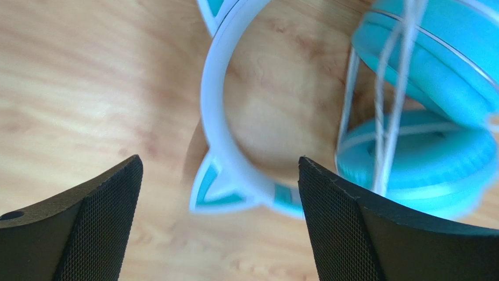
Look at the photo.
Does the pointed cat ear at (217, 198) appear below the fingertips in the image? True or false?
True.
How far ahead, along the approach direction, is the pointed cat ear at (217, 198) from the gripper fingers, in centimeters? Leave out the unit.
1.5
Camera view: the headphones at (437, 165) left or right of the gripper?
right
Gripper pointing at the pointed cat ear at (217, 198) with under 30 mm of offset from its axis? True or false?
False.
